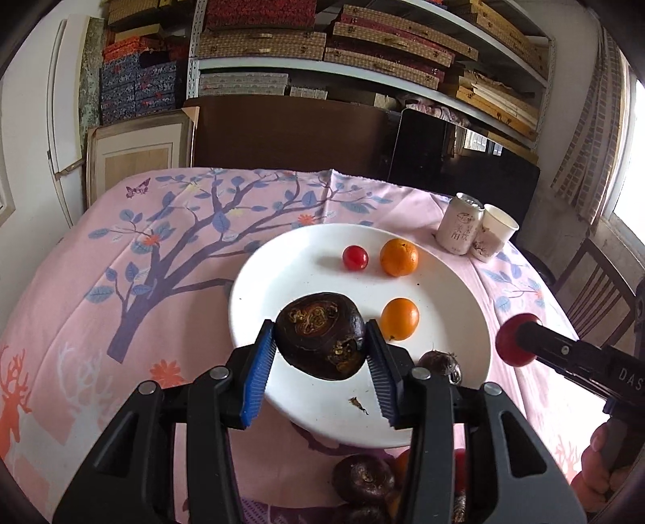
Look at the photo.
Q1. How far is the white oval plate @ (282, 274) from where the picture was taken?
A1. Around 254 mm

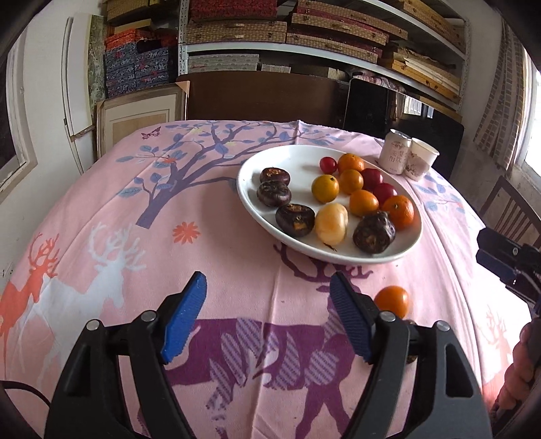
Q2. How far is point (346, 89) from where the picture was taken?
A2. Around 904 mm

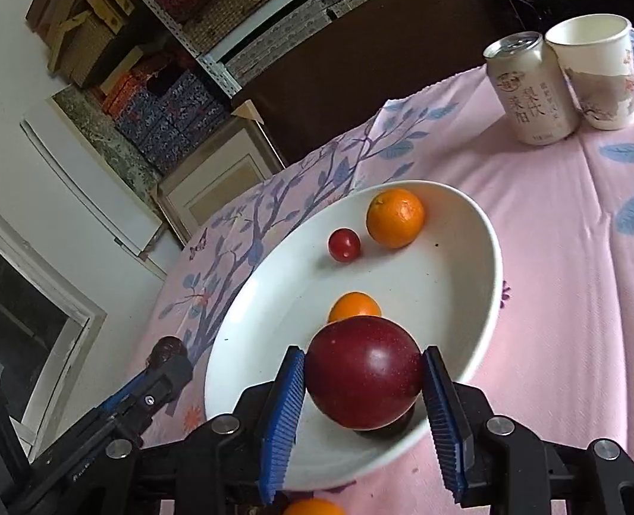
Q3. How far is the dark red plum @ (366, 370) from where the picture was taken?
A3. Around 104 mm

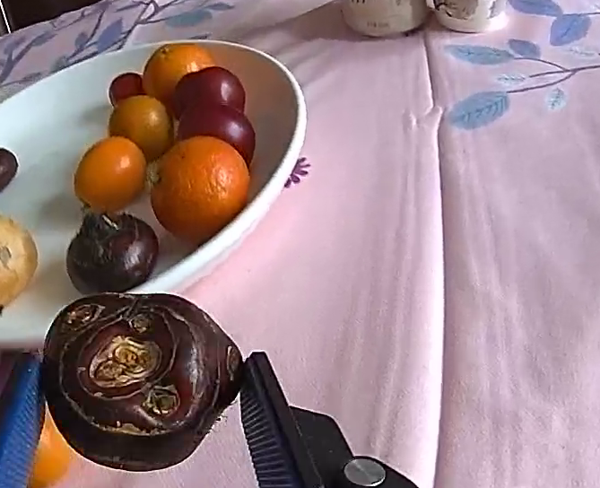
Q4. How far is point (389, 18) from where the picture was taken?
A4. Around 362 mm

